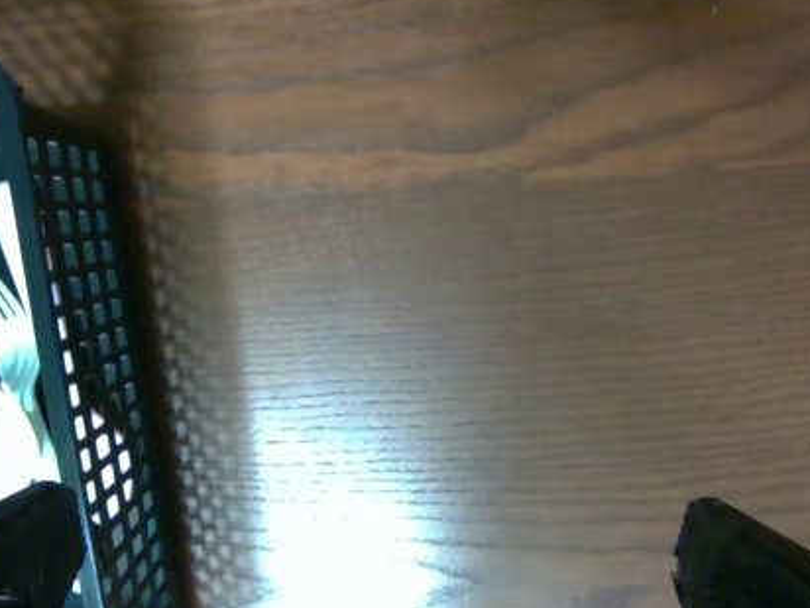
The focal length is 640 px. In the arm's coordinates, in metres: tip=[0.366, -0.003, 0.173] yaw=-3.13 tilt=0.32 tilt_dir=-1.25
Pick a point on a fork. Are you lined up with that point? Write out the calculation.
Fork: pixel (0, 311)
Spot straight below the gripper: (418, 334)
Gap right in the image ≈ -0.188 m
Gap up in the image ≈ 0.007 m
Image right, in the arm's axes = (cos(yaw), sin(yaw)) = (cos(-3.13), sin(-3.13)) = (-1.000, -0.012)
Image up, in the arm's axes = (-sin(yaw), cos(yaw)) = (0.012, -1.000)
Move = gap right × image right + gap up × image up = -0.188 × (-1.000, -0.012) + 0.007 × (0.012, -1.000) = (0.188, -0.005) m
Target = tip + move = (0.366, -0.003) + (0.188, -0.005) = (0.554, -0.008) m
Length of the move = √(0.188² + (-0.005)²) = 0.188 m
Lined up (within 0.02 m)? 0.188 ≥ 0.02, so no
